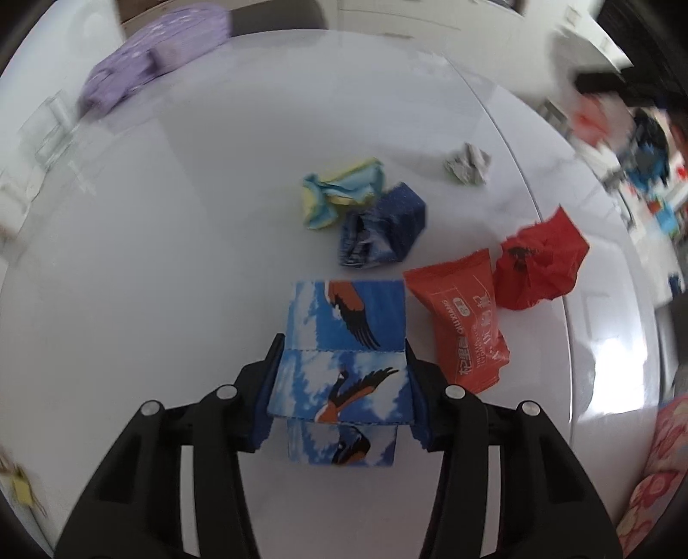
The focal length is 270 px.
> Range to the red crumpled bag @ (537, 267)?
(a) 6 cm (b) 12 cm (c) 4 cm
(b) 12 cm
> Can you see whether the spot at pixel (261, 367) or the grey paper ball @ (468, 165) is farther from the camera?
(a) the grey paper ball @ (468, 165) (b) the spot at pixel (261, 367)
(a) the grey paper ball @ (468, 165)
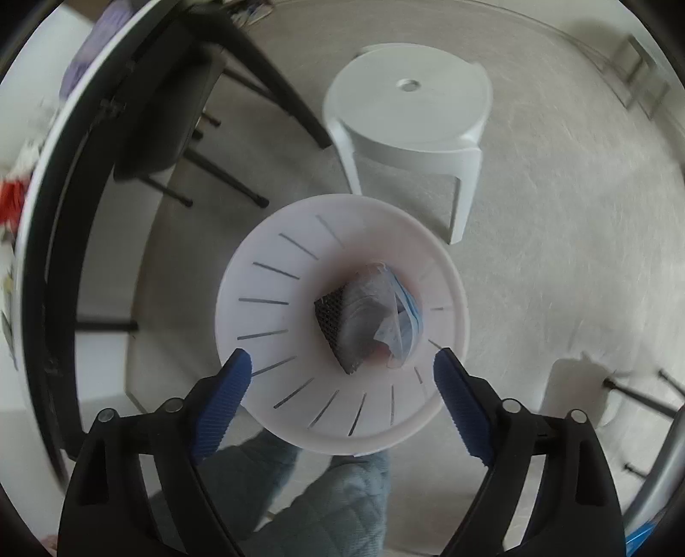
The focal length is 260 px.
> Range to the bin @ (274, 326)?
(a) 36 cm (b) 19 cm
(a) 36 cm
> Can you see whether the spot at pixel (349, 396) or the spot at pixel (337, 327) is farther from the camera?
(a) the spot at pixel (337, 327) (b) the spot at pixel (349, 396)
(a) the spot at pixel (337, 327)
